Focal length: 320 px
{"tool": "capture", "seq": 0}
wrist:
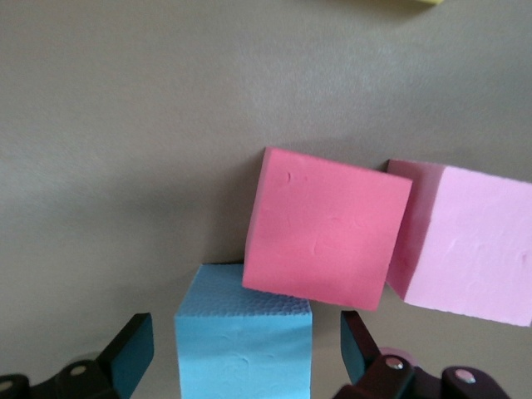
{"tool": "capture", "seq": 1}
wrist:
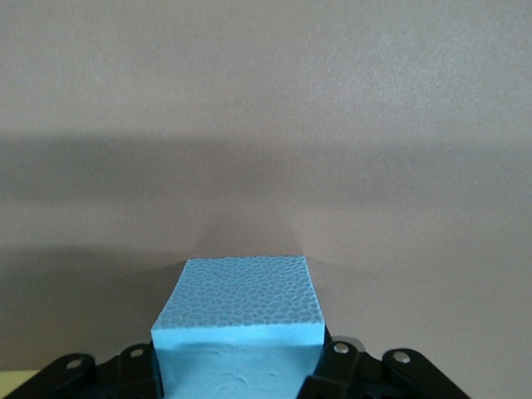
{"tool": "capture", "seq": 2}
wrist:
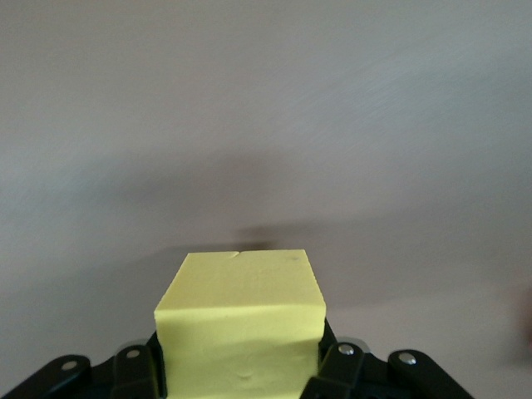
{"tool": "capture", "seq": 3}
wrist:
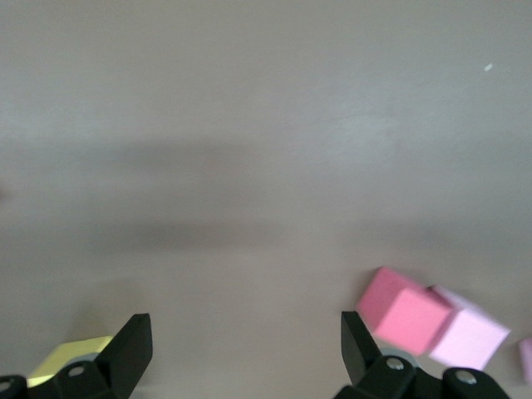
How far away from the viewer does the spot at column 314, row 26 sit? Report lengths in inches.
Looks like 13.2 inches.
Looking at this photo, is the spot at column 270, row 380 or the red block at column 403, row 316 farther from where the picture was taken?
the spot at column 270, row 380
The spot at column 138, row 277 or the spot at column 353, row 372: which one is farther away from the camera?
Farther: the spot at column 138, row 277
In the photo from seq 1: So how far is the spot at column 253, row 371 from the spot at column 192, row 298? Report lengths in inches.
Approximately 1.4 inches.
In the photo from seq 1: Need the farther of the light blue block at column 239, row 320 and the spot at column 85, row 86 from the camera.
The spot at column 85, row 86 is further.
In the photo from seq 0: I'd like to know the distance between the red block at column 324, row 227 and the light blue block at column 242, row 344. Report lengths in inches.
About 2.4 inches apart.
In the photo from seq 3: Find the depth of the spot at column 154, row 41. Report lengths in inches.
Approximately 13.2 inches.
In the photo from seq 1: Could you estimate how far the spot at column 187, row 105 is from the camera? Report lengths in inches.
Roughly 5.7 inches.
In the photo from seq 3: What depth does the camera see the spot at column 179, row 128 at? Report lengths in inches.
I'd estimate 13.8 inches.
